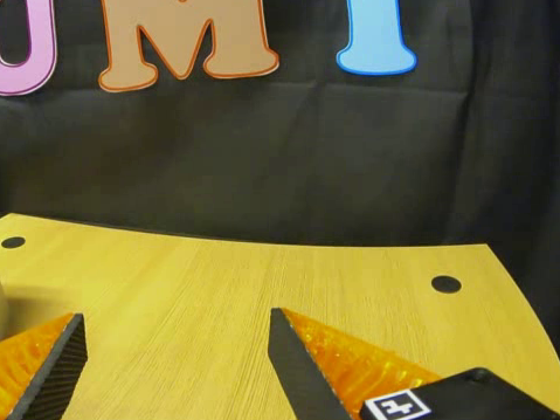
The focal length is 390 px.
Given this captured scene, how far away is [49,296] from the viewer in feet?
1.636

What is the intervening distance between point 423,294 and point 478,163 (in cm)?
34.9

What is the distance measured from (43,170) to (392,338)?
2.633 ft

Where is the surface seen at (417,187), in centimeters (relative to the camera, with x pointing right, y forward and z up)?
(29.0, 76.4, 4.7)

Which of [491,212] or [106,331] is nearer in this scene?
[106,331]

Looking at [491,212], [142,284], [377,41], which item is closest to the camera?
[142,284]

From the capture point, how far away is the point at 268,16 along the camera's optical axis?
63.9 cm

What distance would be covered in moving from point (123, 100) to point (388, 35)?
1.797 ft

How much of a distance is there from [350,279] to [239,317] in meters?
0.204

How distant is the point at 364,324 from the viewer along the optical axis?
50.8 cm

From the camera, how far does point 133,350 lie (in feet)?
1.390

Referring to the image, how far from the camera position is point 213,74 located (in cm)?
68.2

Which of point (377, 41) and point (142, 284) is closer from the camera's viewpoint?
point (142, 284)

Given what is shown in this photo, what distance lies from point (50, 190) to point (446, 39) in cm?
93.7

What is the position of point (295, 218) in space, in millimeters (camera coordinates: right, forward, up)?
(33, 797, -18)

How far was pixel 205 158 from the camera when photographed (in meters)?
0.749

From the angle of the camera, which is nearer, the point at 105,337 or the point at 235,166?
the point at 105,337

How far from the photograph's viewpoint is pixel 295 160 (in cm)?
74.9

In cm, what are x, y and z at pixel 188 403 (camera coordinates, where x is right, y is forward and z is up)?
(-8.0, 35.6, -23.5)

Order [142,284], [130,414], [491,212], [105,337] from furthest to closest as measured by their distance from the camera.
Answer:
1. [491,212]
2. [142,284]
3. [105,337]
4. [130,414]

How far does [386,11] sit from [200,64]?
1.262ft

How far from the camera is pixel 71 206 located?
2.610 feet

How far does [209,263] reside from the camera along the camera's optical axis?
0.644 metres
